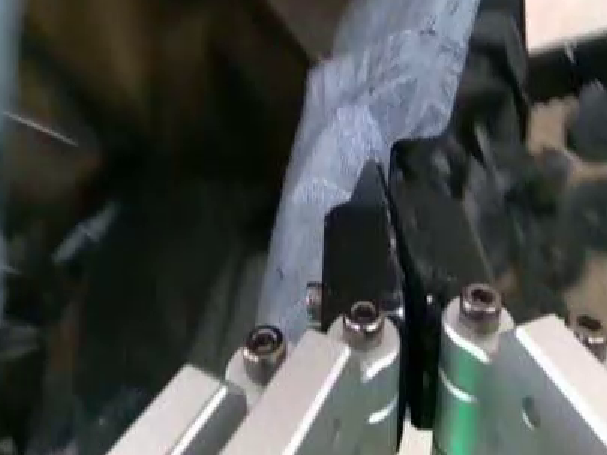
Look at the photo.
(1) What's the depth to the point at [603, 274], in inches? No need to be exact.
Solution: 15
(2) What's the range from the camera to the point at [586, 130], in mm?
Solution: 449
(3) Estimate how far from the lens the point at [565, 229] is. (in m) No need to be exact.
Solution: 0.42
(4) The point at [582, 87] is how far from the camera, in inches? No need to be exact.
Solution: 18
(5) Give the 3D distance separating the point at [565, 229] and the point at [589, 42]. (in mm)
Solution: 142
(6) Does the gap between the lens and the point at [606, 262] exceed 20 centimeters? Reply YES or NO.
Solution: YES
